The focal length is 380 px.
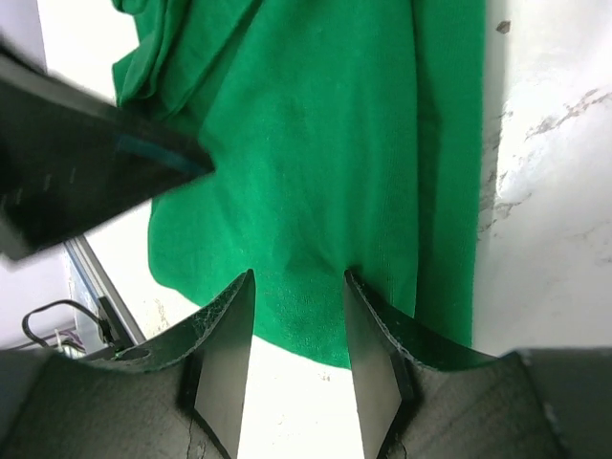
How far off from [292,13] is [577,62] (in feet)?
0.293

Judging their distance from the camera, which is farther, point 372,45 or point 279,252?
point 279,252

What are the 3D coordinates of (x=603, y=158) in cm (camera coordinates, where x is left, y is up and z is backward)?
(-6.9, 1.7, -8.5)

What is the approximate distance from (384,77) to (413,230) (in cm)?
4.7

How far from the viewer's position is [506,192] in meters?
0.103

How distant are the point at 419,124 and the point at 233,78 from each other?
0.281 feet

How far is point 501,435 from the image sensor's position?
3.9cm

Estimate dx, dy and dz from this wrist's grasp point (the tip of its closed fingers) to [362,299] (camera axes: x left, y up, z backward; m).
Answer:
(-0.019, 0.000, 0.038)

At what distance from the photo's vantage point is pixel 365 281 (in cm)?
13.5

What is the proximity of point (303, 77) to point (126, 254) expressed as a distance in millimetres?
319

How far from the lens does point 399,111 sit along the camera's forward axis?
111mm

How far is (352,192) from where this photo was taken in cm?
13.0

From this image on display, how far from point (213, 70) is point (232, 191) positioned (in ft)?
0.191

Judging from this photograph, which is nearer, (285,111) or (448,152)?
(448,152)

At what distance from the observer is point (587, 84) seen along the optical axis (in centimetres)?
8.5

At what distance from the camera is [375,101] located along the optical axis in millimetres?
114

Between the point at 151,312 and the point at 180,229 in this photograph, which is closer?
the point at 180,229

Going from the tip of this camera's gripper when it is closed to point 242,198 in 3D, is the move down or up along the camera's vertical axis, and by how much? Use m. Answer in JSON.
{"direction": "up", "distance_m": 0.036}

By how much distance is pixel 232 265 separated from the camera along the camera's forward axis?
0.635 ft

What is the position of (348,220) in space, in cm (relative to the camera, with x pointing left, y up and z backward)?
(-1.6, 0.4, -13.4)

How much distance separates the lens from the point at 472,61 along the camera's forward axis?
0.098 meters

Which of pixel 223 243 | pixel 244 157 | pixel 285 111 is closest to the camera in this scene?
pixel 285 111

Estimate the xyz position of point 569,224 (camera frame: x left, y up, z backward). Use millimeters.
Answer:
(-67, 2, -93)

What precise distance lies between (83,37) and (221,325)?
35.7 centimetres

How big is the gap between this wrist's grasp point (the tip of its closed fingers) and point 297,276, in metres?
0.011

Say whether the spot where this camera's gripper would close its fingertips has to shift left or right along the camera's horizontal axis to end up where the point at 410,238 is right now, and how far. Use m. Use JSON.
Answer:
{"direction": "right", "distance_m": 0.036}

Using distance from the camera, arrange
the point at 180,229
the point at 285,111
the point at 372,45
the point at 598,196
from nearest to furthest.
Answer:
the point at 598,196 → the point at 372,45 → the point at 285,111 → the point at 180,229
